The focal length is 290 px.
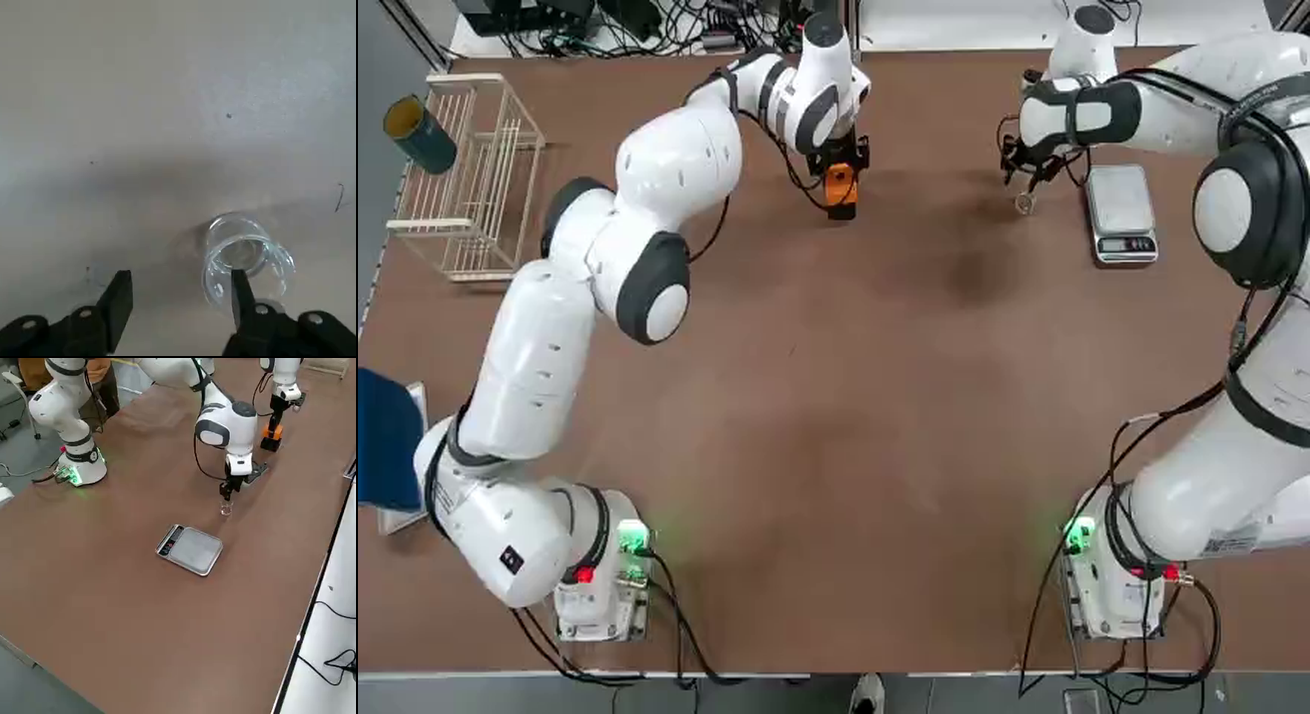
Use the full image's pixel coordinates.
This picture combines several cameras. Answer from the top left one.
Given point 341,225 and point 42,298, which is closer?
point 341,225

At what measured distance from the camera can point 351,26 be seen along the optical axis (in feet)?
0.583

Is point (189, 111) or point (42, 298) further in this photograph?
point (42, 298)

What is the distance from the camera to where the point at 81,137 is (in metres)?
0.208

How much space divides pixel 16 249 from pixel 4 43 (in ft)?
0.487

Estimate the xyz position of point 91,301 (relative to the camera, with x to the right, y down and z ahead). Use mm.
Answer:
(-66, 95, 225)

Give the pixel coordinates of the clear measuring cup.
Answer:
(245, 255)

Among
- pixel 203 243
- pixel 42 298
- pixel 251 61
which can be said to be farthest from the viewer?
pixel 42 298

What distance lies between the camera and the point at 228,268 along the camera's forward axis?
0.202m

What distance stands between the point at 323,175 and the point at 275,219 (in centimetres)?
4.5

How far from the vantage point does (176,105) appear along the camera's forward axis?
198 mm

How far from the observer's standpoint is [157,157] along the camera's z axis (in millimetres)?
204

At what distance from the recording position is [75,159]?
0.692 feet

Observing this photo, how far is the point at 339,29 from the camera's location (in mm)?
179

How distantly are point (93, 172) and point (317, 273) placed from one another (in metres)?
0.179

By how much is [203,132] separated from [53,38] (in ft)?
0.395

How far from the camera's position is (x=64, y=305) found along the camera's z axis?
0.228m

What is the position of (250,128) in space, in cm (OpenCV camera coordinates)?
(5.0, -3.4, 19.4)
